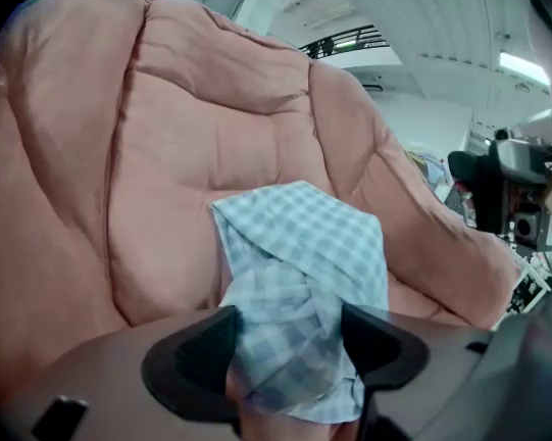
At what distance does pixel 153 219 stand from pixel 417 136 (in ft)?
14.364

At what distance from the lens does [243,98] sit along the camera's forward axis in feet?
0.731

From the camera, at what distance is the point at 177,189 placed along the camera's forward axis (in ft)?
0.514

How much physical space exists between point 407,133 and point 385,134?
13.201 ft

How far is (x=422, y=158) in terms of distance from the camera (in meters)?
0.447

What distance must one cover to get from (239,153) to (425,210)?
0.319 metres

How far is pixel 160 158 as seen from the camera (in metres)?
0.144

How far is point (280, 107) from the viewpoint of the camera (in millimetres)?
264

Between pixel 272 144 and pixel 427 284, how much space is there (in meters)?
0.383

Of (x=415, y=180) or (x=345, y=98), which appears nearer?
(x=415, y=180)

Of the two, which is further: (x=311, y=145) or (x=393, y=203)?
(x=311, y=145)

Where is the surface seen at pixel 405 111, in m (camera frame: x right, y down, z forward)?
(2.930, -2.647, 2.488)

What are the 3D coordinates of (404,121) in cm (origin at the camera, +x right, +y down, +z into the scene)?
(290.6, -239.0, 256.9)

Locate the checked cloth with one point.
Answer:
(302, 267)

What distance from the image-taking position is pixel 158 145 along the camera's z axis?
141 millimetres

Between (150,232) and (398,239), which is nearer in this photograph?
(150,232)

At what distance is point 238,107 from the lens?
23.0cm

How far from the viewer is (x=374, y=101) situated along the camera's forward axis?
9.995ft
